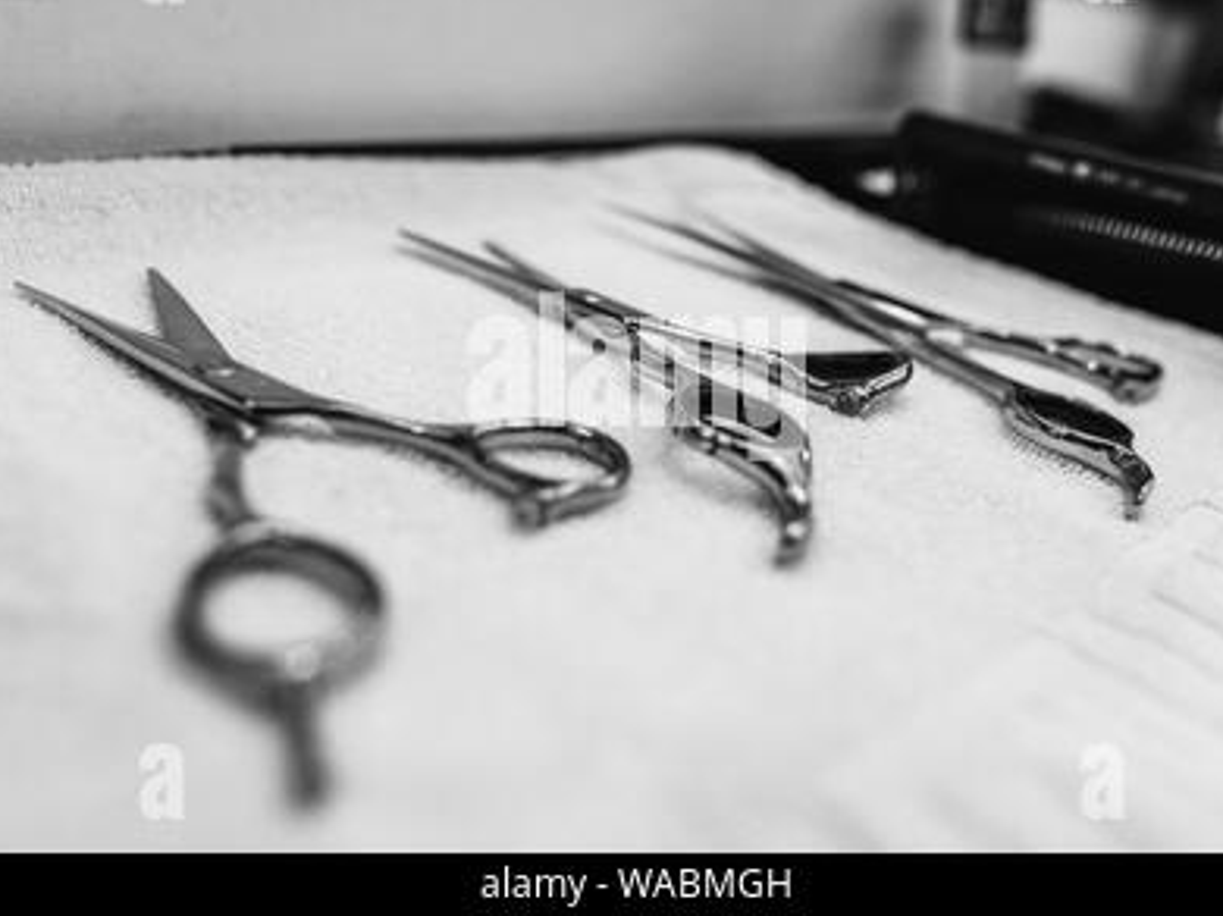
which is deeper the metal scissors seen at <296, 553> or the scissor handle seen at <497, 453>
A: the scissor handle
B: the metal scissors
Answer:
A: the scissor handle
